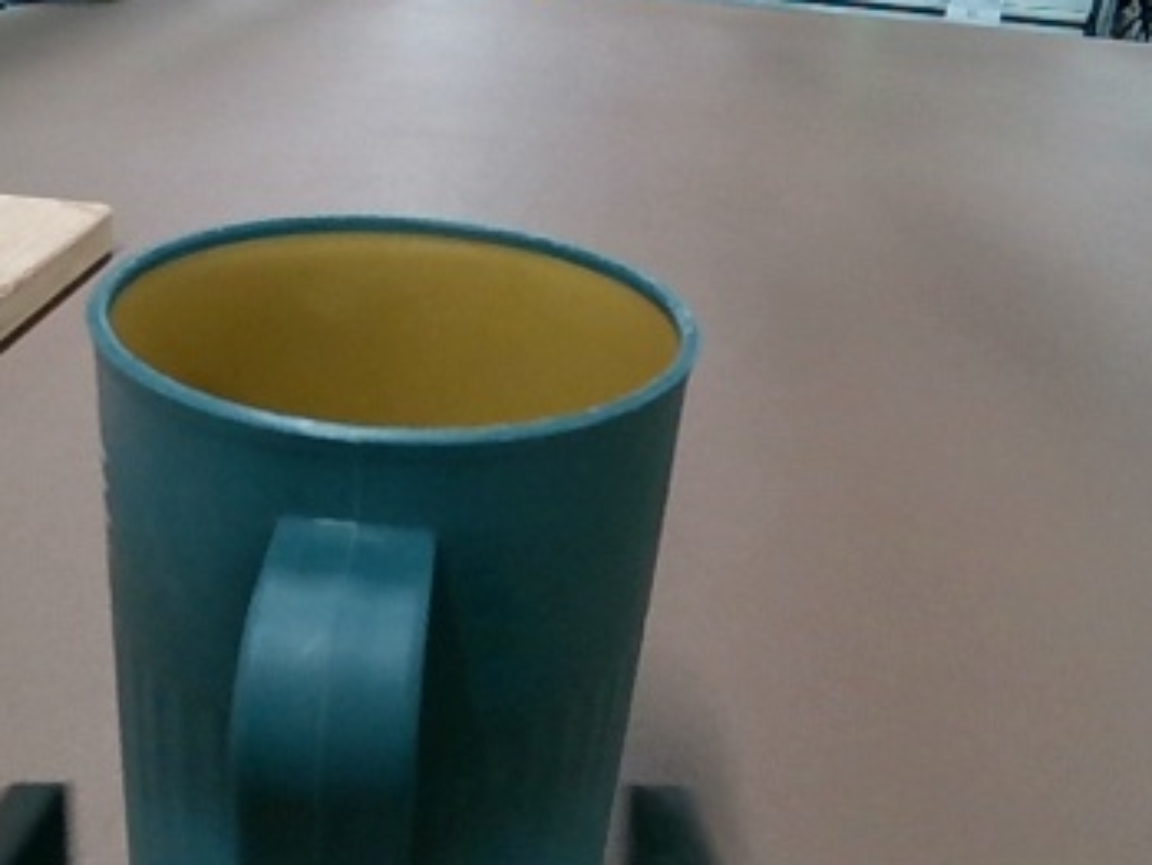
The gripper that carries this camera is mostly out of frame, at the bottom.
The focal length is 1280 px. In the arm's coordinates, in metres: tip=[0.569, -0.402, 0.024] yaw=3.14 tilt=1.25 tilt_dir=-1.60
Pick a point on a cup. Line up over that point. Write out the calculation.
Cup: pixel (394, 536)
Where the gripper would land: (349, 834)
Error right in the image ≈ 0.004 m
Error up in the image ≈ -0.009 m (as if seen from straight overhead; perspective puts the point's pixel above the landing spot)
Image right, in the arm's axes = (cos(yaw), sin(yaw)) = (cos(3.14), sin(3.14)) = (-1.000, 0.002)
Image up, in the arm's axes = (-sin(yaw), cos(yaw)) = (-0.002, -1.000)
Move = error right * image right + error up * image up = 0.004 * (-1.000, 0.002) + (-0.009) * (-0.002, -1.000) = (-0.004, 0.009) m
Goal = tip + move = (0.569, -0.402) + (-0.004, 0.009) = (0.565, -0.393) m
Distance to move = sqrt((-0.004)^2 + 0.009^2) = 0.010 m
Lined up already (within 0.02 m)? 0.010 < 0.02, so yes
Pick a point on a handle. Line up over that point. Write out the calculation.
Handle: pixel (331, 800)
Where the gripper would land: (349, 834)
Error right in the image ≈ -0.001 m
Error up in the image ≈ -0.032 m (as if seen from straight overhead; perspective puts the point's pixel above the landing spot)
Image right, in the arm's axes = (cos(yaw), sin(yaw)) = (cos(3.14), sin(3.14)) = (-1.000, 0.002)
Image up, in the arm's axes = (-sin(yaw), cos(yaw)) = (-0.002, -1.000)
Move = error right * image right + error up * image up = -0.001 * (-1.000, 0.002) + (-0.032) * (-0.002, -1.000) = (0.001, 0.032) m
Goal = tip + move = (0.569, -0.402) + (0.001, 0.032) = (0.570, -0.370) m
Distance to move = sqrt(0.001^2 + 0.032^2) = 0.032 m
Lined up already (within 0.02 m)? 0.032 >= 0.02, so no
